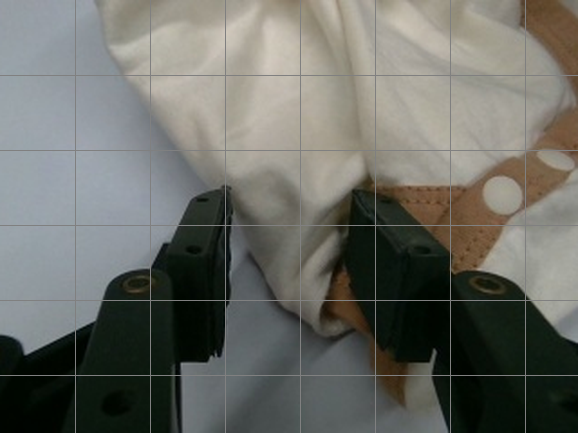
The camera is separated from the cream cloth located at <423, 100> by 11 centimetres.
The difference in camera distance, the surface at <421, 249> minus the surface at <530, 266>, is -3 centimetres.
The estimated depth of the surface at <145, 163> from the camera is 13 centimetres.
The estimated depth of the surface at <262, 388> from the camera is 10 centimetres.
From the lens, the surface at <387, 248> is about 8 centimetres away.
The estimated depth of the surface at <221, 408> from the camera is 9 centimetres.
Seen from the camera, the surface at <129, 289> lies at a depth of 6 centimetres.
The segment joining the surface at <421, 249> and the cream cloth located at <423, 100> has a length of 6 centimetres.
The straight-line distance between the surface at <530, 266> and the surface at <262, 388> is 7 centimetres.
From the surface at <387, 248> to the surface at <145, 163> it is 9 centimetres.
